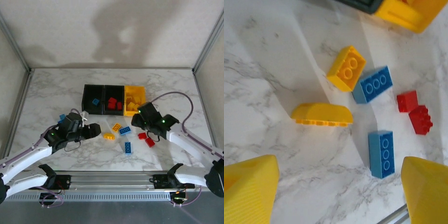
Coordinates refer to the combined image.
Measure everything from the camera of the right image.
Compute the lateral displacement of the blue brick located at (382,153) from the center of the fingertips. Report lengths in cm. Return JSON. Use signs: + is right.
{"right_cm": 5.9}
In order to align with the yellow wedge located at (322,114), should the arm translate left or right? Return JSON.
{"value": "left"}
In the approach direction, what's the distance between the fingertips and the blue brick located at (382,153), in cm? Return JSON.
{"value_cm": 13.5}
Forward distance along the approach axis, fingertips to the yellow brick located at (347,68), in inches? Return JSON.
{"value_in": 6.1}
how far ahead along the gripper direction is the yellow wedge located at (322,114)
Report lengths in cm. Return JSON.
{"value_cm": 9.7}
